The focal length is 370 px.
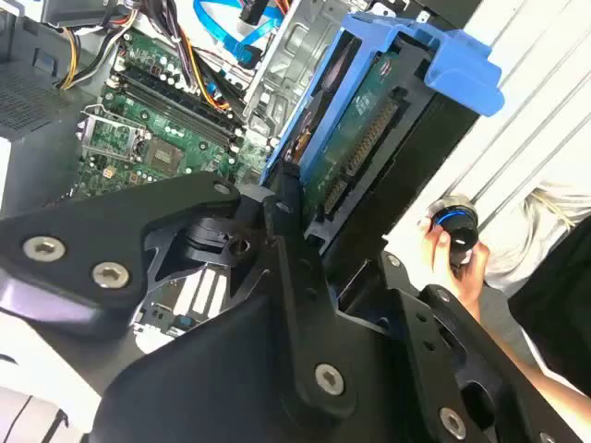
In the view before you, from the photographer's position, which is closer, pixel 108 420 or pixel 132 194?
pixel 108 420

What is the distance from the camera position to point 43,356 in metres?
0.061

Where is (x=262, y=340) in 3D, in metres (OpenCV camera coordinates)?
(-0.006, 0.024, 0.073)

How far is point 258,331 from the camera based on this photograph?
0.242ft

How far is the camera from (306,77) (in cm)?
28.2

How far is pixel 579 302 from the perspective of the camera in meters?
0.726

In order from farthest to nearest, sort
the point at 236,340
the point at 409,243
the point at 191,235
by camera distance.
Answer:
the point at 409,243 > the point at 191,235 > the point at 236,340

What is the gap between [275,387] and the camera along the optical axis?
65 millimetres

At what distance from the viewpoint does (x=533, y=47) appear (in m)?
0.406

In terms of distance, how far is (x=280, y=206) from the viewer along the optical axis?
0.119m

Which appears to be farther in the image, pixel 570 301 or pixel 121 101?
pixel 570 301

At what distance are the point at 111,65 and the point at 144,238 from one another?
0.422 meters

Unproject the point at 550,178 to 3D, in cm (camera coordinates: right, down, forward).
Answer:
(49.2, -7.9, 69.3)

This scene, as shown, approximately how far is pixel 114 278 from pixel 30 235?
17 millimetres

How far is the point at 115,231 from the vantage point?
7.5cm

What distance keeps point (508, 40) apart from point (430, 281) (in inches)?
11.82

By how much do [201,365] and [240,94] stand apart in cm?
34.3

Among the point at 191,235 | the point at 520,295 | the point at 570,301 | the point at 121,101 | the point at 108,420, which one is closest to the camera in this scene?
the point at 108,420

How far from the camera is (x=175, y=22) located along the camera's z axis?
332 mm

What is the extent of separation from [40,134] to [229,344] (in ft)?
1.235

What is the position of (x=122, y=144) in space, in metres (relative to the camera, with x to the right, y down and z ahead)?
(-0.213, -0.094, 0.454)

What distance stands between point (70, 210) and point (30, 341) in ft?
0.084

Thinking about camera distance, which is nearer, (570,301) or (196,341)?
(196,341)
